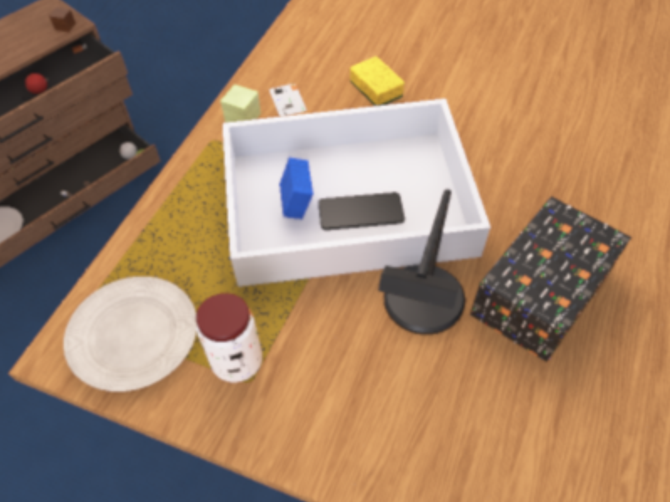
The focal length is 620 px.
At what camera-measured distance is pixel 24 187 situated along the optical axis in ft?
7.82

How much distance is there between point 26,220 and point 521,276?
77.97 inches

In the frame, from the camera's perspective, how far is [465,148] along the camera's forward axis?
1.18 metres

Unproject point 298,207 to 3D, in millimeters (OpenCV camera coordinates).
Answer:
(-62, -72, 1049)

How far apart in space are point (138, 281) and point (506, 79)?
829mm

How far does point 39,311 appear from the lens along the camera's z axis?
2.06 metres

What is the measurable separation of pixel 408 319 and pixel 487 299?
0.12m

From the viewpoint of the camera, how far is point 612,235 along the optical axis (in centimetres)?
93.7

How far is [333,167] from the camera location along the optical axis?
3.779ft

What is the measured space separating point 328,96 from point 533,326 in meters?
0.65

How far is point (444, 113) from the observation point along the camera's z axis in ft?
3.71

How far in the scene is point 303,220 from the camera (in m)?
1.08

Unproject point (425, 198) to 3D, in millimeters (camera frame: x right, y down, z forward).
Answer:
(159, -90, 1101)

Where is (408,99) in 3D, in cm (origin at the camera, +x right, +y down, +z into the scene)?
(14.7, -29.8, 126.8)

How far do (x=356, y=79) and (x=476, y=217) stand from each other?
1.424 feet

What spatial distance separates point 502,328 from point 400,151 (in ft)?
1.34

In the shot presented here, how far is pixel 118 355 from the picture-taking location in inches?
36.24

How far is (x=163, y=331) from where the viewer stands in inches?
37.17
